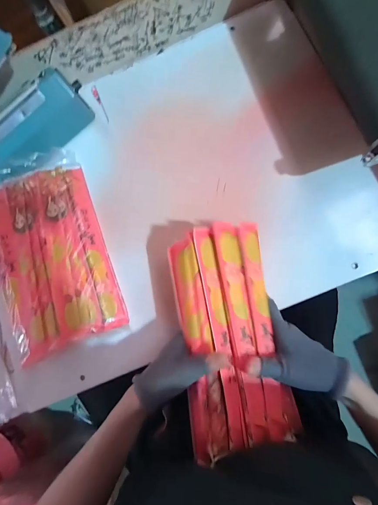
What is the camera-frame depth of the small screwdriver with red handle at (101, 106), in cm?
47.8
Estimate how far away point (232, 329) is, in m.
0.316
